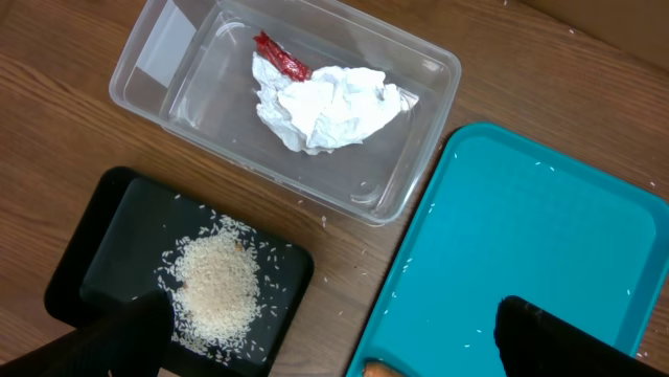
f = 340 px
Prompt: Looking from the gripper camera, is the red wrapper or the teal tray at pixel (x=535, y=229) the one farther from the fingertips? Return JSON.
Response: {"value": "teal tray"}

Prompt: Must the black tray at pixel (x=138, y=218) go left or right to be in the horizontal centre of the picture? Return JSON.
Response: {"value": "right"}

Prompt: Moving the red wrapper toward the black tray at pixel (x=138, y=218): up or down, as seen in the picture? Return JSON.
Response: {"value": "down"}

Prompt: After the gripper moves 20 cm in its pointing direction, are the fingertips short of the point level with the black tray at pixel (x=138, y=218)? Return JSON.
Response: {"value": true}

